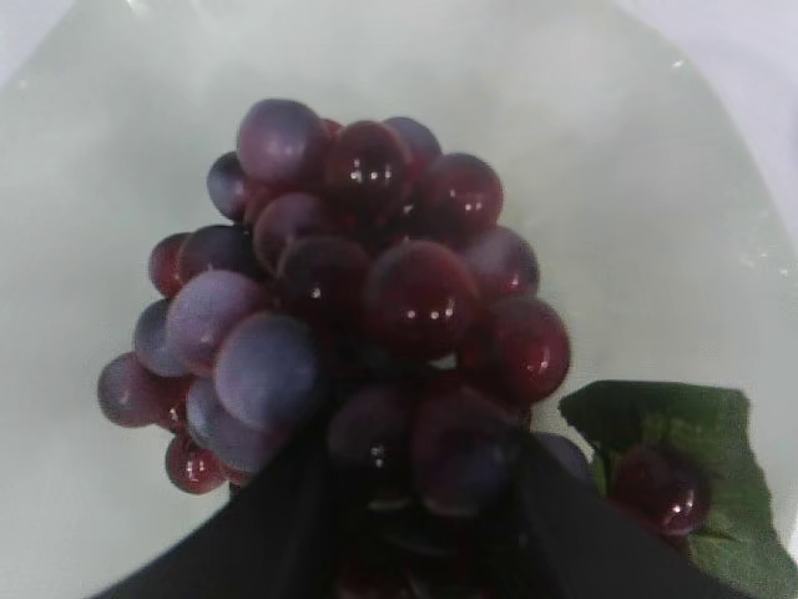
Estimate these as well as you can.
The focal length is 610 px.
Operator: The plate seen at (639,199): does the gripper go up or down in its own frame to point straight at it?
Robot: Up.
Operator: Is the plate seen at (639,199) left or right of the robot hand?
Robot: Right.
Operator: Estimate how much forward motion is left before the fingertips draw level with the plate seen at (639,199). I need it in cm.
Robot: 8.3cm.
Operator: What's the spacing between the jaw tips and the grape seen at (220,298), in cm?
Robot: 4.6cm.
